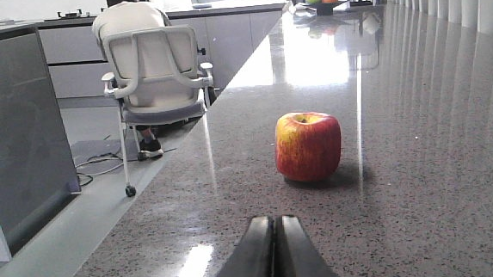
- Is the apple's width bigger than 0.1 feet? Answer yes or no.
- yes
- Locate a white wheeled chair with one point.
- (155, 67)
